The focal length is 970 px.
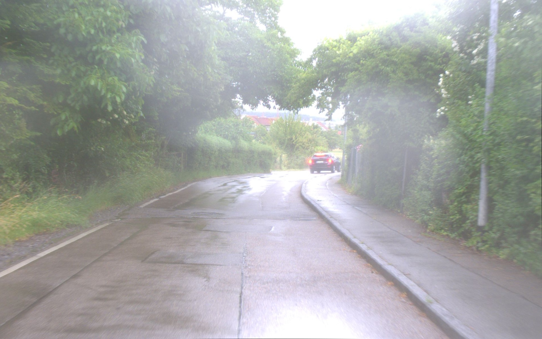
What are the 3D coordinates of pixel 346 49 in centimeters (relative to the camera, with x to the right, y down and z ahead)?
(197, -294, 2455)

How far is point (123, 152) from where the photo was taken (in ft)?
78.6

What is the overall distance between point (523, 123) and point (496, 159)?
4.09ft

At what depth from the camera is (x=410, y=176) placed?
22556mm

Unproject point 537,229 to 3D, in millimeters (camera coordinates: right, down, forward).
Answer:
(3363, 792, 12144)

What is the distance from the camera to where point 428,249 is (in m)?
15.0

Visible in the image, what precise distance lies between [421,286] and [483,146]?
4.49 m

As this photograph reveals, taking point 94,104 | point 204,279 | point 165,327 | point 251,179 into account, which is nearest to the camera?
point 165,327

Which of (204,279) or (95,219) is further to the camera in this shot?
(95,219)

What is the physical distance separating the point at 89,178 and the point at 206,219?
10.7ft

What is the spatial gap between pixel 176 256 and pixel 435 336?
6.75 meters

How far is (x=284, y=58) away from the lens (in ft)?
124

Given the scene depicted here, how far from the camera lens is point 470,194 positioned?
52.3 ft

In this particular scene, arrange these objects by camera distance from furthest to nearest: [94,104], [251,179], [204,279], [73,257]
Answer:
[251,179]
[94,104]
[73,257]
[204,279]

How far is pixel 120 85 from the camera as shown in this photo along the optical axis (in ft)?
59.0

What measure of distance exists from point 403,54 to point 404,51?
0.51 meters

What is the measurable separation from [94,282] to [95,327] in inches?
108

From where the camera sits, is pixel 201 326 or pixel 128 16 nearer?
pixel 201 326

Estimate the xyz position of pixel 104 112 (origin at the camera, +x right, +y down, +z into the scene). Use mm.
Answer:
(-3398, -1104, 20000)

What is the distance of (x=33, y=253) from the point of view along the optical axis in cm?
1441

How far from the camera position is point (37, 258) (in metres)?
13.7

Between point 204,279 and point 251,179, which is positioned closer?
point 204,279

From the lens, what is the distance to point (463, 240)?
1603 cm
